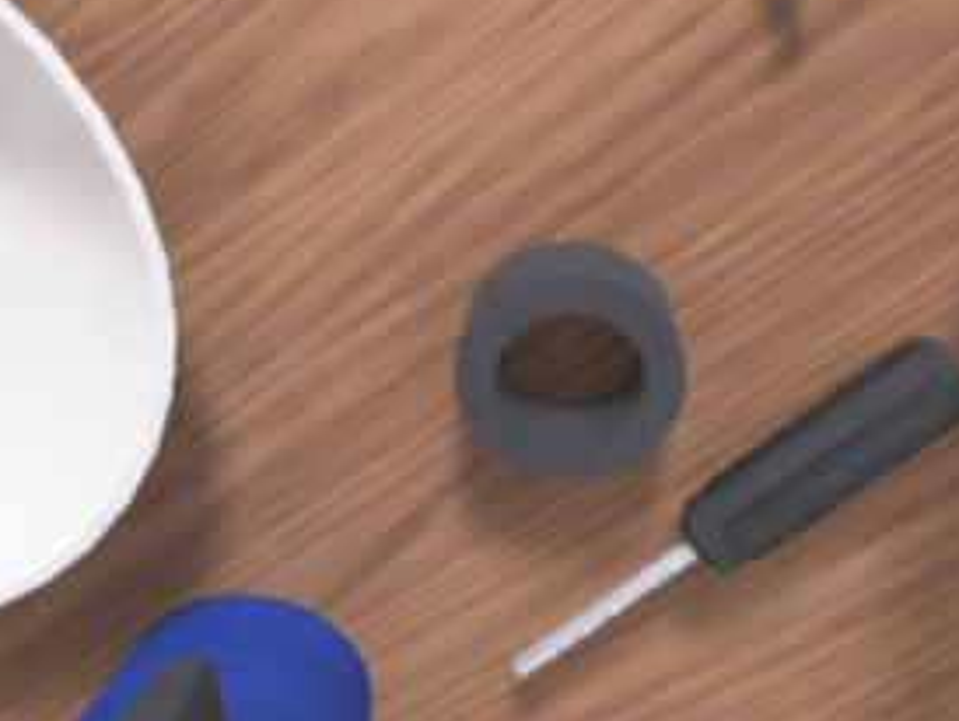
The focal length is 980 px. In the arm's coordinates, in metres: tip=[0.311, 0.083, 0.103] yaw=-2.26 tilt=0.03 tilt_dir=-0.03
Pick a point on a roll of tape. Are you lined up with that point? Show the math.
Roll of tape: pixel (558, 421)
Where the gripper would land: (601, 345)
Error right in the image: about -0.010 m
Error up in the image: about -0.015 m
Image right, in the arm's axes = (cos(yaw), sin(yaw)) = (cos(-2.26), sin(-2.26)) = (-0.636, -0.772)
Image up, in the arm's axes = (-sin(yaw), cos(yaw)) = (0.772, -0.636)
Move = error right * image right + error up * image up = -0.010 * (-0.636, -0.772) + (-0.015) * (0.772, -0.636) = (-0.005, 0.017) m
New position = tip + move = (0.311, 0.083) + (-0.005, 0.017) = (0.306, 0.100) m
Length of the move = sqrt((-0.005)^2 + 0.017^2) = 0.018 m
Lined up (within 0.02 m)? 0.018 < 0.02, so yes
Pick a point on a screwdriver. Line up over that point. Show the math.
Screwdriver: pixel (796, 474)
Where the gripper would land: (601, 345)
Error right in the image: about 0.042 m
Error up in the image: about -0.023 m
Image right, in the arm's axes = (cos(yaw), sin(yaw)) = (cos(-2.26), sin(-2.26)) = (-0.636, -0.772)
Image up, in the arm's axes = (-sin(yaw), cos(yaw)) = (0.772, -0.636)
Move = error right * image right + error up * image up = 0.042 * (-0.636, -0.772) + (-0.023) * (0.772, -0.636) = (-0.044, -0.018) m
New position = tip + move = (0.311, 0.083) + (-0.044, -0.018) = (0.267, 0.065) m
Length of the move = sqrt((-0.044)^2 + (-0.018)^2) = 0.048 m
Lined up to begin with (within 0.02 m)? 0.048 >= 0.02, so no
